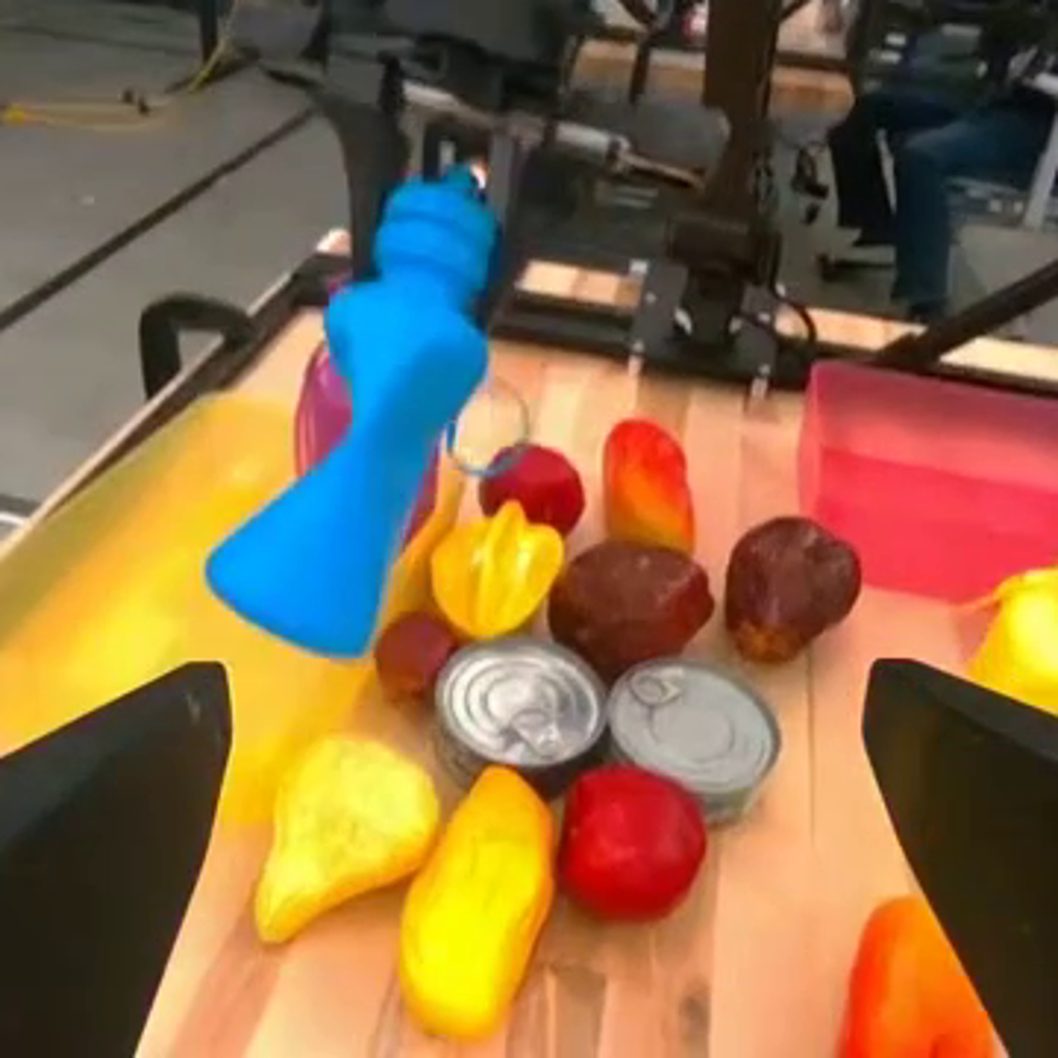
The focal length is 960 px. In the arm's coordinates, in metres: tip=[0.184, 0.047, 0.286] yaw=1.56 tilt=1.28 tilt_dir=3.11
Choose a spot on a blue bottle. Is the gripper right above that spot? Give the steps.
Blue bottle: at (354, 468)
Going straight down, the gripper lands: below the picture
Gap right in the picture: about -0.047 m
Gap up in the picture: about 0.203 m
Picture right, in the arm's axes = (cos(yaw), sin(yaw)) = (cos(1.56), sin(1.56)) = (0.011, 1.000)
Picture up, in the arm's axes = (-sin(yaw), cos(yaw)) = (-1.000, 0.011)
Move = gap right * picture right + gap up * picture up = -0.047 * (0.011, 1.000) + 0.203 * (-1.000, 0.011) = (-0.204, -0.045) m
New position = tip + move = (0.184, 0.047) + (-0.204, -0.045) = (-0.020, 0.002) m
Length of the move = sqrt((-0.204)^2 + (-0.045)^2) = 0.209 m
Lined up (within 0.02 m)? 0.209 >= 0.02, so no
